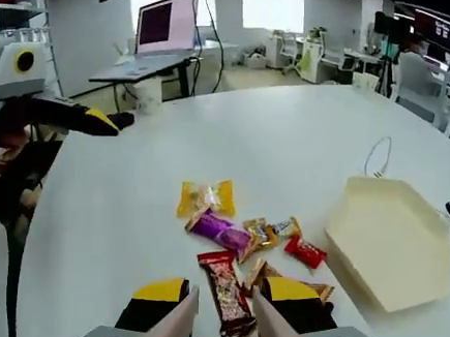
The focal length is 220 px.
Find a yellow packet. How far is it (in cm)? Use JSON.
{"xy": [198, 195], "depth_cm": 27.7}
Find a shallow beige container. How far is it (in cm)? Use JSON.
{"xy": [391, 241], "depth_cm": 21.8}
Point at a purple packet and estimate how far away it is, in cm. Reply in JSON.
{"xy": [205, 223], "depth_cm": 24.5}
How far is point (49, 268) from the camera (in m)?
0.197
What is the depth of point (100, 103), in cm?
301.9
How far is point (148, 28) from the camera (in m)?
0.690
